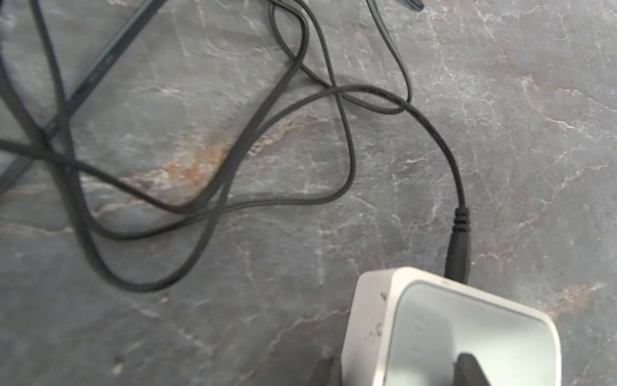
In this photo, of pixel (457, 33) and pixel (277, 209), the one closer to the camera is pixel (277, 209).
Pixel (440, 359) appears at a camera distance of 8.8 centimeters.
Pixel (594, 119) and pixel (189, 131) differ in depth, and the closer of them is pixel (189, 131).
